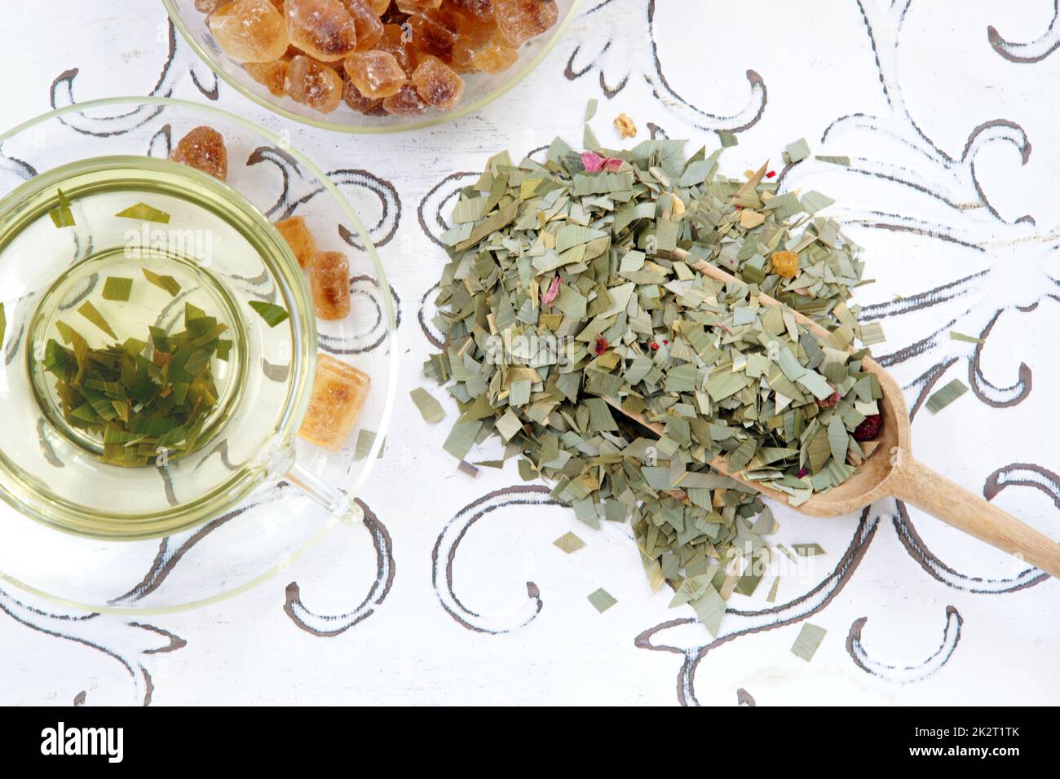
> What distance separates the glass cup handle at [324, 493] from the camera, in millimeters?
300 millimeters
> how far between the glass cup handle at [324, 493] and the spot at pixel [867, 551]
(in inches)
6.2 inches
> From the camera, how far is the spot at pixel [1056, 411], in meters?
0.337 meters
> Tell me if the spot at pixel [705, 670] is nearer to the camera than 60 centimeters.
yes
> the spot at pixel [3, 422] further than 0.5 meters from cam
no
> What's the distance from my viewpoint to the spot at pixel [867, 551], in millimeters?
334 millimeters
